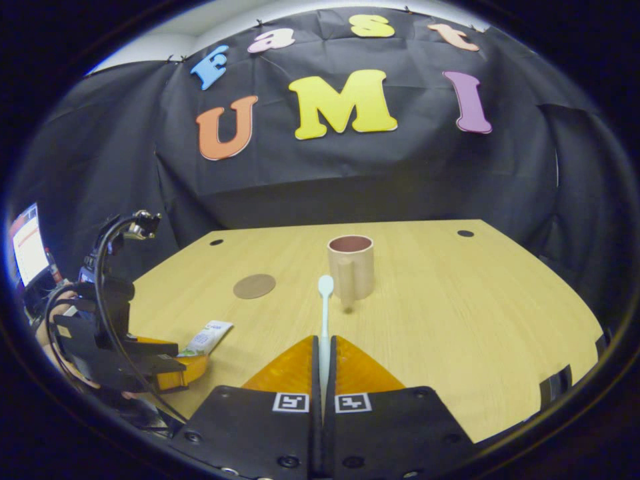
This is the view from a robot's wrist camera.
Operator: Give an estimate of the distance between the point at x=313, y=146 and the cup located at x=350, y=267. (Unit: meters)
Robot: about 0.586 m
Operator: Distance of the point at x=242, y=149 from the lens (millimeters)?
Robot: about 750 mm
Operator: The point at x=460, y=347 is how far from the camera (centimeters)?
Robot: about 19.9 cm
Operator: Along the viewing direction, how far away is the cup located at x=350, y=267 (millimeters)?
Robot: about 292 mm
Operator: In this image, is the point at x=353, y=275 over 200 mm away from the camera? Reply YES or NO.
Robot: YES
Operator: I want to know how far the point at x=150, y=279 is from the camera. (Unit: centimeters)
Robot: about 50.1 cm
